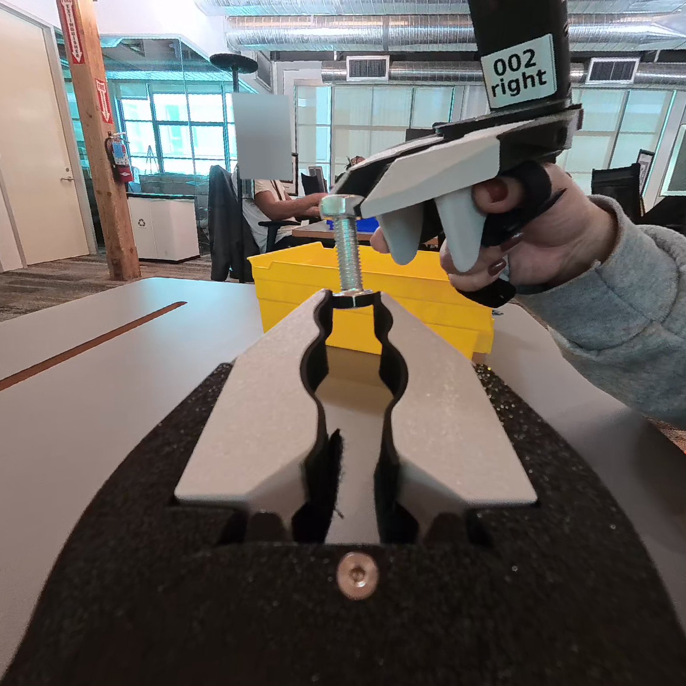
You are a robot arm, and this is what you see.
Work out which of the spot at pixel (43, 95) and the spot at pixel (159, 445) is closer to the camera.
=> the spot at pixel (159, 445)
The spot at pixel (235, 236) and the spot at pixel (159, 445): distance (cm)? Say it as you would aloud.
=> two hundred eleven centimetres
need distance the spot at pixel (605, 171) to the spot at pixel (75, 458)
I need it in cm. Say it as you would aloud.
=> two hundred eighty-one centimetres
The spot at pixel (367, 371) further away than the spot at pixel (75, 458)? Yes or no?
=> yes
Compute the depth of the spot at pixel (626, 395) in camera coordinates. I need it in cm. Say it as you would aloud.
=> twenty-six centimetres
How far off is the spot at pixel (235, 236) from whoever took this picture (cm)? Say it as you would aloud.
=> two hundred centimetres
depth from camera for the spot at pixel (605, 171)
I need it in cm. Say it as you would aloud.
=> two hundred eight centimetres
